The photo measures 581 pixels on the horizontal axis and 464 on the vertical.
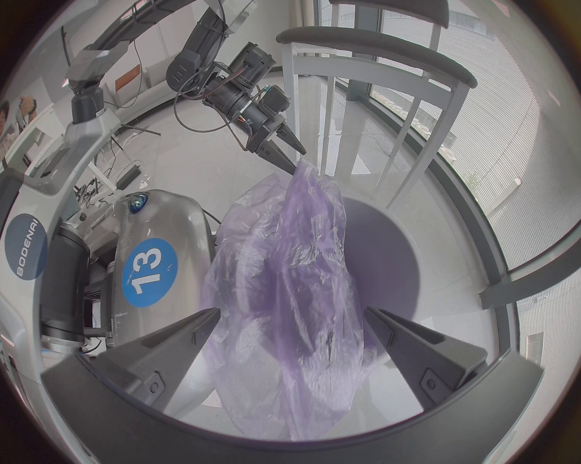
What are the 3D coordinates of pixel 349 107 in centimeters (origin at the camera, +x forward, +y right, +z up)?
(86.2, 41.6, 86.6)

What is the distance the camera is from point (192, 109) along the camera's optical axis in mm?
1157

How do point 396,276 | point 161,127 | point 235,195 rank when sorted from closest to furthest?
point 396,276 < point 235,195 < point 161,127

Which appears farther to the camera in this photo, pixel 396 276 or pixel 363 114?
pixel 363 114

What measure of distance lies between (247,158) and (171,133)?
92.7 centimetres

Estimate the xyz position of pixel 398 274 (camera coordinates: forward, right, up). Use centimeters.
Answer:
(19.3, 15.7, -6.0)

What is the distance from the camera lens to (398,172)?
540 mm

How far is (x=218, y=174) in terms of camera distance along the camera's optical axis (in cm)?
60.9

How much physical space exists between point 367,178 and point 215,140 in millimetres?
812

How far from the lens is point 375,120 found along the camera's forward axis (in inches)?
30.22

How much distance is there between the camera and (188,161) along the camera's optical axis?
69.2 centimetres

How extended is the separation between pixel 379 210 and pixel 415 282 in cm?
10.9

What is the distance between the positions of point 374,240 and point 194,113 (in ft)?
5.696

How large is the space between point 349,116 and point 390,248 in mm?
965

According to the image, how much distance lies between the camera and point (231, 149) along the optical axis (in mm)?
690

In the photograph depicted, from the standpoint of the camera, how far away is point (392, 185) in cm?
50.6

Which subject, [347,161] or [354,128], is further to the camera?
[354,128]

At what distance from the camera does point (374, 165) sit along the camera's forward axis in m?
0.565

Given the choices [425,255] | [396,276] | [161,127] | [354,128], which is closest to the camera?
[396,276]

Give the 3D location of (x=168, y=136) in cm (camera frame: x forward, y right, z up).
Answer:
(91.6, -96.5, 76.6)

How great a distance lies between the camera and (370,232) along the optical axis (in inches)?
8.76

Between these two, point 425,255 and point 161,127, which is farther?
point 161,127

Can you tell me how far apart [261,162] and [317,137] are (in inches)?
11.82
